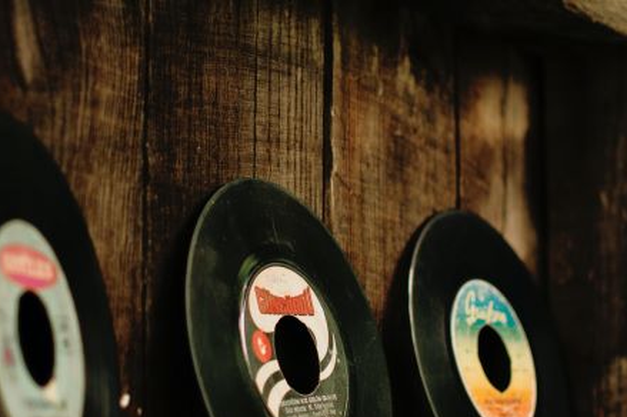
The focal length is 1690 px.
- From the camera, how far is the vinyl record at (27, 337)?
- Looks like 0.661 m.
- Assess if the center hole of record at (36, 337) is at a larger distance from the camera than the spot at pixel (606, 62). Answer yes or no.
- No.
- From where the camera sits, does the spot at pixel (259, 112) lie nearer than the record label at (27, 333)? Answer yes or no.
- No.
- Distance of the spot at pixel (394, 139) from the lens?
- 0.863 m, roughly.
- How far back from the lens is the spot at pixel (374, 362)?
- Estimated at 0.798 m.
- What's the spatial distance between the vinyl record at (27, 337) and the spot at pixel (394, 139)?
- Roughly 0.275 m.
